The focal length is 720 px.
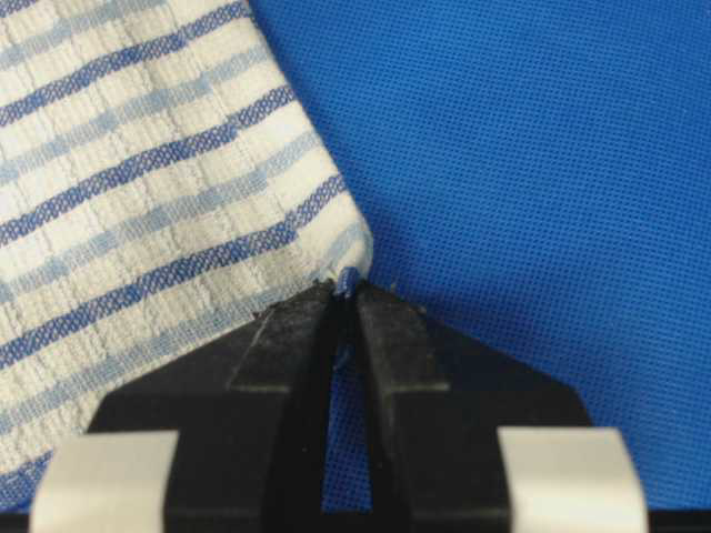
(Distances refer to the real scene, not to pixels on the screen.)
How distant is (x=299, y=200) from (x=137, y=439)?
11.3 cm

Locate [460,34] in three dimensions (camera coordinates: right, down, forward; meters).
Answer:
(0.031, -0.069, 0.206)

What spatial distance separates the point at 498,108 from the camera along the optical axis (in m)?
0.200

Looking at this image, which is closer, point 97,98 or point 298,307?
point 298,307

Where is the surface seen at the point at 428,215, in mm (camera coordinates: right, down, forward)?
(21, -16, 194)

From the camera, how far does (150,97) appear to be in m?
0.189

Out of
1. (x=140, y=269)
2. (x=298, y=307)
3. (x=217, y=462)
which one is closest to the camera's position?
(x=217, y=462)

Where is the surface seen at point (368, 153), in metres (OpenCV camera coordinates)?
(0.005, -0.034, 0.198)

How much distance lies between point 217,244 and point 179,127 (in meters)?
0.034

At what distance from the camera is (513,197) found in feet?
0.638

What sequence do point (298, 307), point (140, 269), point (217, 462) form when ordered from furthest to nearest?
1. point (140, 269)
2. point (298, 307)
3. point (217, 462)

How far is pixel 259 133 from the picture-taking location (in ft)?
0.630

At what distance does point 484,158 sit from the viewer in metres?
0.197

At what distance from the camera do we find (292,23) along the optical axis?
0.678 ft

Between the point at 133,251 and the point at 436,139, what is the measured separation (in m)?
0.086

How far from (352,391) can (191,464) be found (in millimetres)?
104

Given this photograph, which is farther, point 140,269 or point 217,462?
point 140,269

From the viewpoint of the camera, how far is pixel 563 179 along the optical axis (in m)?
0.196

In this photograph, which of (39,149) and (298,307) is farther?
(39,149)

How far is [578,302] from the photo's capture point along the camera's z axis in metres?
0.188

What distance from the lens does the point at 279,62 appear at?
0.668 ft

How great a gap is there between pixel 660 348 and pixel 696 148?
5.7cm

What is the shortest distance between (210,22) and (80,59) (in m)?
0.036
